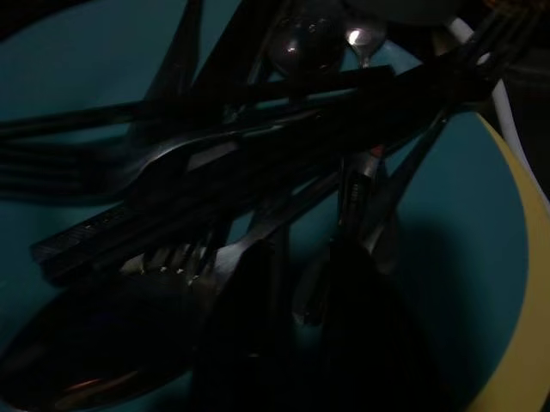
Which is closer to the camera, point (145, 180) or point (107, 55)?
point (145, 180)

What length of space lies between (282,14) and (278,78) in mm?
34

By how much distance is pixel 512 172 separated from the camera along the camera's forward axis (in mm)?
133

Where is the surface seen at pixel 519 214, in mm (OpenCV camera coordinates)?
(90, 4, 125)

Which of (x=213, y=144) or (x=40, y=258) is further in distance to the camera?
(x=213, y=144)

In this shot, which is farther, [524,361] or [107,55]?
[107,55]

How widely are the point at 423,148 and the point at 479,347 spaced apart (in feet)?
0.251

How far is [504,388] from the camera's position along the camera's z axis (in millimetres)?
98

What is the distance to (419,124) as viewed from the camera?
0.471ft

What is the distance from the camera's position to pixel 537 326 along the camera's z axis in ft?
0.348

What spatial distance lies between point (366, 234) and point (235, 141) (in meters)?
0.060

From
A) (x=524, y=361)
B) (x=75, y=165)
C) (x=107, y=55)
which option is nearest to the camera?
(x=524, y=361)

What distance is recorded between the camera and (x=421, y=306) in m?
0.117

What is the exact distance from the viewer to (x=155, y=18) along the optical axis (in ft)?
0.539

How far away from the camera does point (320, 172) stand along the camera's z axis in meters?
0.133

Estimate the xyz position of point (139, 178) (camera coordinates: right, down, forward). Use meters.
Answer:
(-0.046, -0.009, 0.121)

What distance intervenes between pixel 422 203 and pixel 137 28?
0.485ft

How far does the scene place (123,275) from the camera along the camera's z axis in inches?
4.25

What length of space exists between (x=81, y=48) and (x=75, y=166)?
0.063m

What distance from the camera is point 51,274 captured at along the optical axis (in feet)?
0.335

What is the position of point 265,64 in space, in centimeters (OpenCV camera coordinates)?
(-0.3, -6.4, 16.0)

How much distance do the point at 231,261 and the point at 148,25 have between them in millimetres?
122

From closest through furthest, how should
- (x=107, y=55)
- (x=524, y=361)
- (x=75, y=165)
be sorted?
(x=524, y=361), (x=75, y=165), (x=107, y=55)
